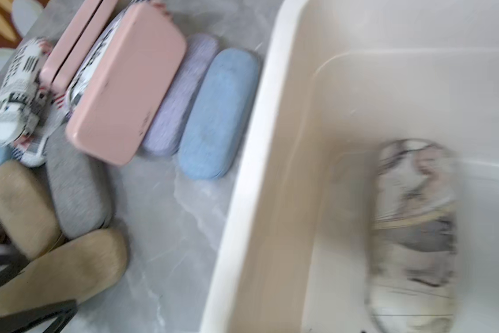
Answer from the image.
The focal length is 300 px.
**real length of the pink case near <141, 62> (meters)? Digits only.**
0.163

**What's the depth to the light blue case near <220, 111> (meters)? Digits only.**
0.340

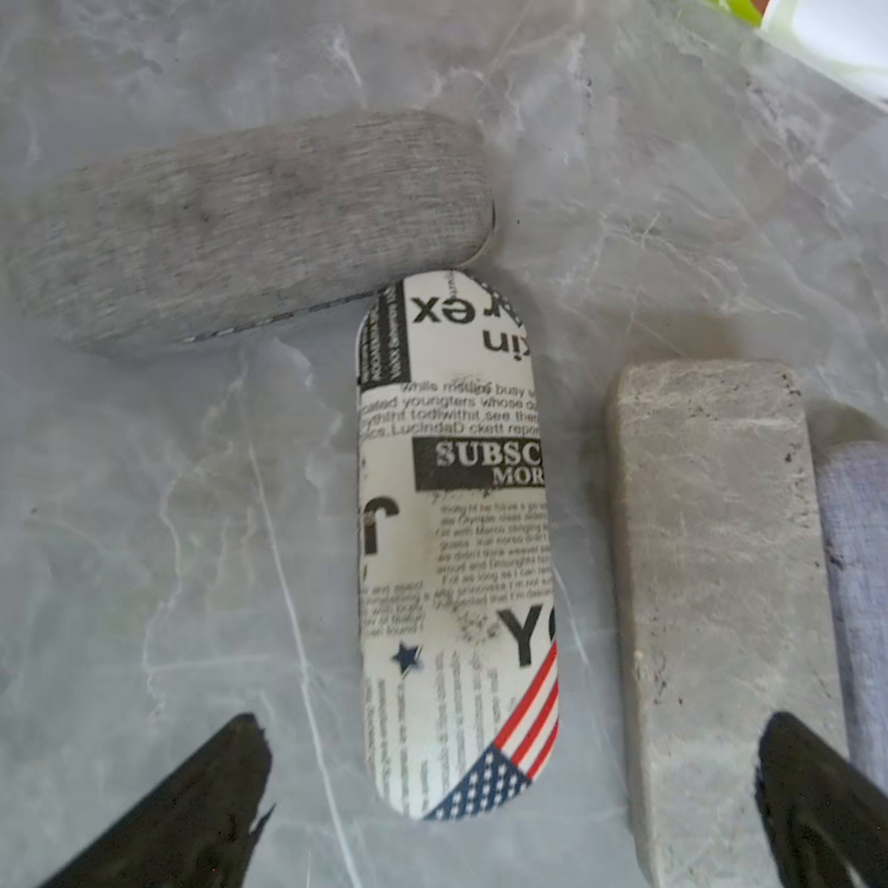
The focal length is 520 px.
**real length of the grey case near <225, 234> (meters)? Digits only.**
0.158

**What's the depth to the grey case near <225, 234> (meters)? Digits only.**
0.165

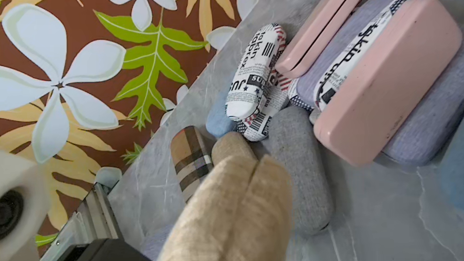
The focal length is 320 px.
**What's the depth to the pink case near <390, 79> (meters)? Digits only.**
0.307

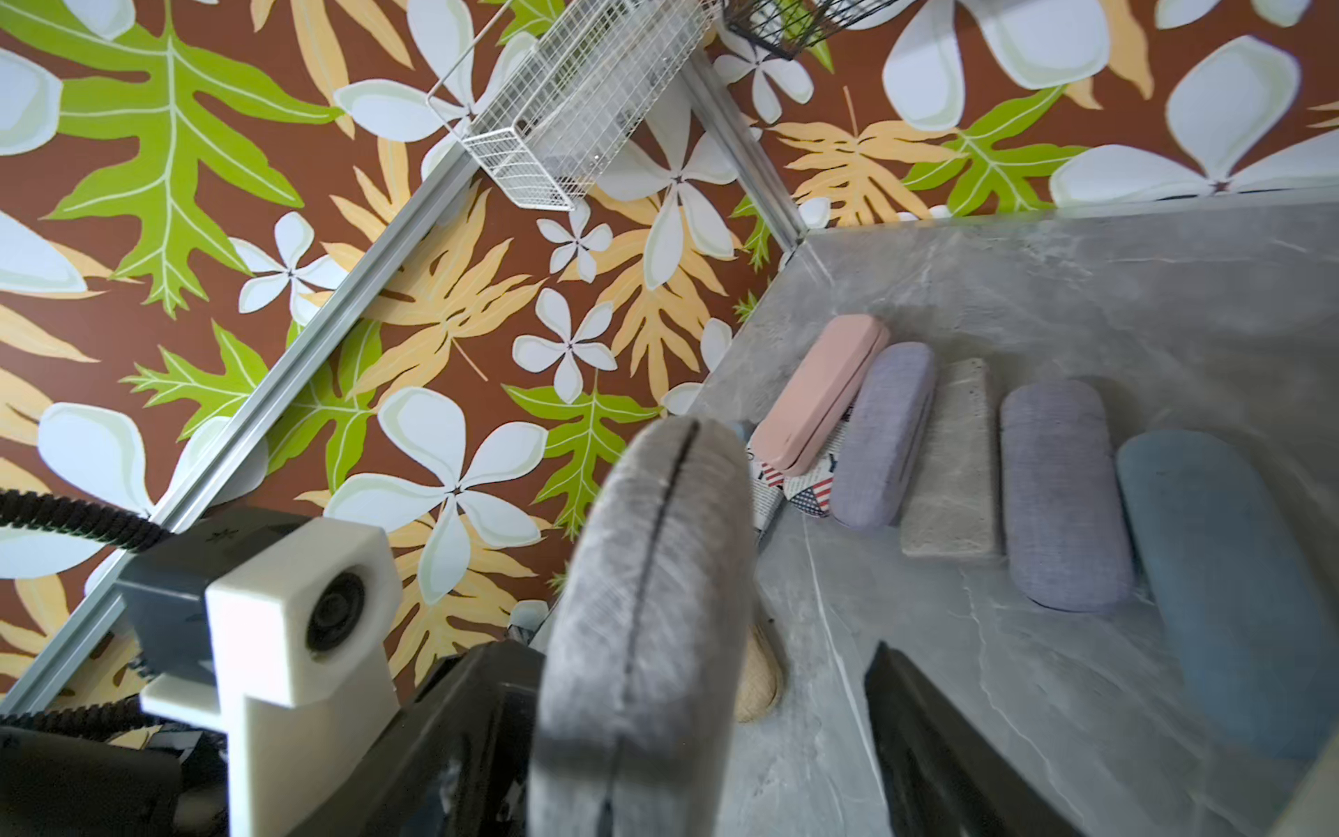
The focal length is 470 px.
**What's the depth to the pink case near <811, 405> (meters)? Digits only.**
0.437

